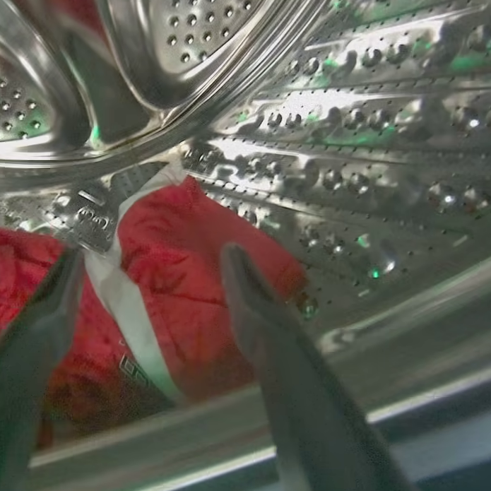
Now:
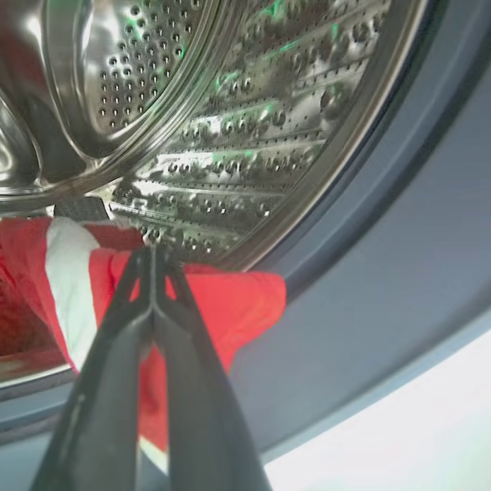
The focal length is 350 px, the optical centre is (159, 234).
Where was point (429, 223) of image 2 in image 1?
out of view
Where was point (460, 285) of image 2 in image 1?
out of view
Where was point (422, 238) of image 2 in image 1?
out of view
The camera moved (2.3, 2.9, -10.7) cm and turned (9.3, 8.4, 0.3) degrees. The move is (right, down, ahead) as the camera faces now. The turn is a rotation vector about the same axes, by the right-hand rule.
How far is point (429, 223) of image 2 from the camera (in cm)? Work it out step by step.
Same point in image 1: out of view, so can't triangulate
Depth by eye ≈ 13.9 cm
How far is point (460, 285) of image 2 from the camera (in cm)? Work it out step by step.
Same point in image 1: out of view, so can't triangulate
Depth by eye ≈ 13.0 cm
